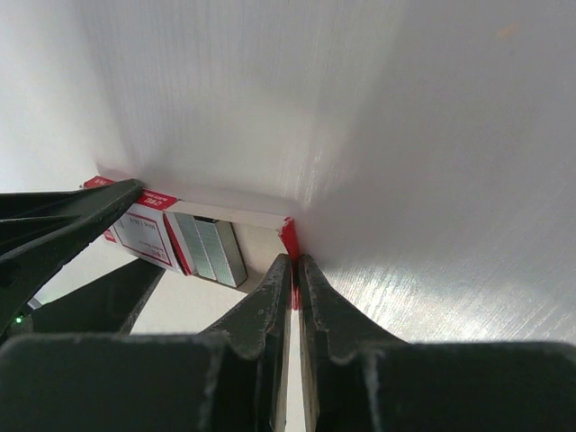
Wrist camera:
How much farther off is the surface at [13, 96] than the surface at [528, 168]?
14.1 cm
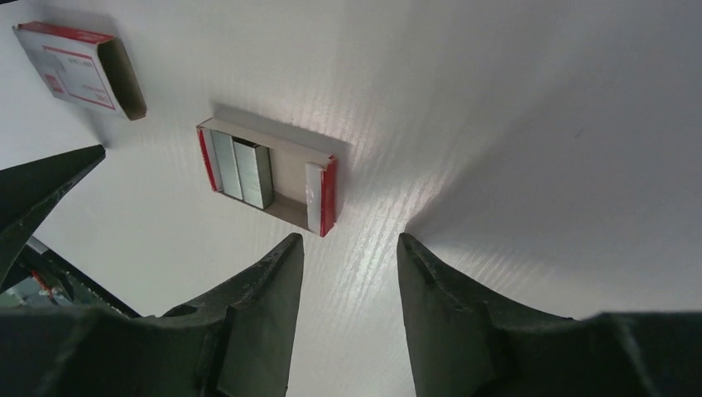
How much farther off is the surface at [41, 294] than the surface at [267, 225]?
36.8 cm
